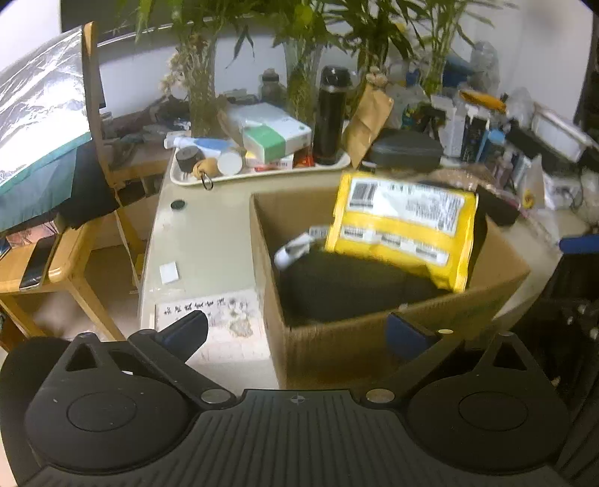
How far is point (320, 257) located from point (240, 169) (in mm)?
386

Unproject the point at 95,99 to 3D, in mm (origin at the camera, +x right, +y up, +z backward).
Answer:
(-563, 419, -536)

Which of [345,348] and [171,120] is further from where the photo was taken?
[171,120]

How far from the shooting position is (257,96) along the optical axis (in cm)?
100.4

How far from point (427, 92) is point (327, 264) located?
82.3 cm

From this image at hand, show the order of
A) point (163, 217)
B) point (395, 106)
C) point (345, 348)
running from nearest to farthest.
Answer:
1. point (345, 348)
2. point (163, 217)
3. point (395, 106)

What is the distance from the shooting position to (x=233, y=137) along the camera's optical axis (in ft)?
2.023

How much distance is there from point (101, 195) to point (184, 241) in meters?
0.355

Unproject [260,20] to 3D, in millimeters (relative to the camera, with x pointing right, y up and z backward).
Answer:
(-87, 552, -494)

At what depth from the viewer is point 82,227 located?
502mm

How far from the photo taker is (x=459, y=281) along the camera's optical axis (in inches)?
8.04

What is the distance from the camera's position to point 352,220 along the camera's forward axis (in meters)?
0.255

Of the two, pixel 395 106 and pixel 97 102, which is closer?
pixel 97 102

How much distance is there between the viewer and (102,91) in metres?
0.615

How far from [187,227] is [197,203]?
0.074 meters

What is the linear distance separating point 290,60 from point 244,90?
0.511 m

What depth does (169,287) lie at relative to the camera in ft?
1.270

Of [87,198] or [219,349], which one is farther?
[87,198]

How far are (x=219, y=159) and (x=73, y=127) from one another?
1.222 ft

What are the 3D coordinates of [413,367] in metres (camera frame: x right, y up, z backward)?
(0.035, -0.035, -0.072)

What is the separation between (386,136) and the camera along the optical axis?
62.7cm

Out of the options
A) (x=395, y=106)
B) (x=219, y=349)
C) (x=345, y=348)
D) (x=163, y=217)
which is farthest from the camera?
(x=395, y=106)

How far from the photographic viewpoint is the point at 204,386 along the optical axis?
0.063 meters
